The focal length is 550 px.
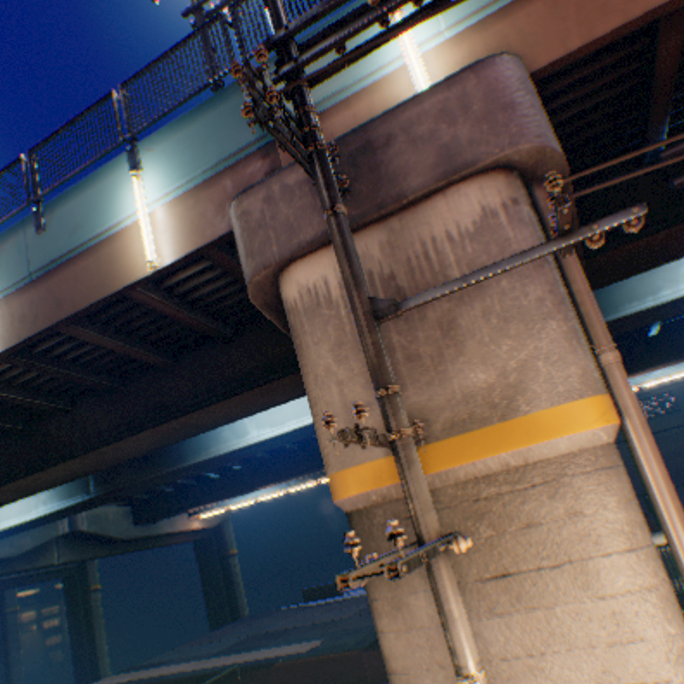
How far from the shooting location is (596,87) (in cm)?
853

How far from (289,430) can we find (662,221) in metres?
11.6

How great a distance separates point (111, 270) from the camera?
9.81m

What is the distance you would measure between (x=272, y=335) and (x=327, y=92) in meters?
5.28

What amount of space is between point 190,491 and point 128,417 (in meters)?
19.9

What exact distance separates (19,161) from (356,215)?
821 centimetres

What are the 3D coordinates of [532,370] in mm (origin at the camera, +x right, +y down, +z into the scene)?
(2007, 323, 6031)

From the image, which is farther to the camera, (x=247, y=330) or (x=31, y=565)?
(x=31, y=565)

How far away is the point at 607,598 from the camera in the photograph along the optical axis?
5367 millimetres

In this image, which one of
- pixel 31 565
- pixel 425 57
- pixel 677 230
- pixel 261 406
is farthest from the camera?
pixel 31 565

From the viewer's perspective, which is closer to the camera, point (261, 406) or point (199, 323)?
point (199, 323)

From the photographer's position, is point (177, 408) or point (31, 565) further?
point (31, 565)

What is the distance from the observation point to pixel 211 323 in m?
11.9

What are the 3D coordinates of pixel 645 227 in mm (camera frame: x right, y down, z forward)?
(5081, -1899, 9916)

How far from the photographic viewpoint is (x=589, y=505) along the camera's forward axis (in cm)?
561

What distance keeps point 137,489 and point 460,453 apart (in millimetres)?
18187

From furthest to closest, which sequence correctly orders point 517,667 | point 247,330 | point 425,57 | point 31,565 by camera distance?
point 31,565 → point 247,330 → point 425,57 → point 517,667

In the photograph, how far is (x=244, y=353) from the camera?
12464 millimetres

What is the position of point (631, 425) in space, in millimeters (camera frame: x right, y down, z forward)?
(3033, 906, 6020)

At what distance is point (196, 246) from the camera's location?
9.15 meters

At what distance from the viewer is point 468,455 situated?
6082 mm

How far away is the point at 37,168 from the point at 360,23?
28.2 ft

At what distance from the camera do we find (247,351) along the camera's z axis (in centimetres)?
1244
